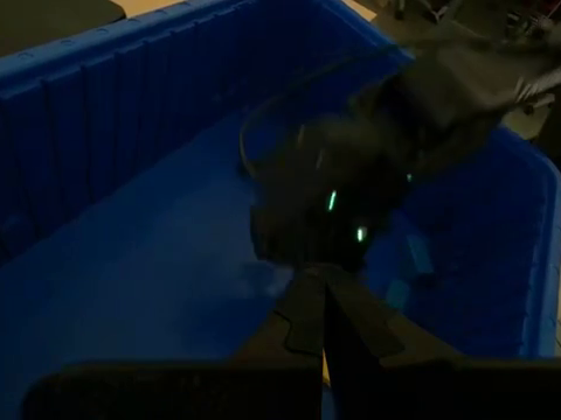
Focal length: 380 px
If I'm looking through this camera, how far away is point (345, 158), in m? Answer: 0.242 metres.
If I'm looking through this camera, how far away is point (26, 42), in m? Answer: 0.511 metres.
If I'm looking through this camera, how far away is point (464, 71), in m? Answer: 0.256 metres.
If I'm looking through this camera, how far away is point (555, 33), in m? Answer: 0.288 metres.
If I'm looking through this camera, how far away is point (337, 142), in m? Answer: 0.242 metres.
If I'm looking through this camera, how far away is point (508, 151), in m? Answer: 0.368 metres.
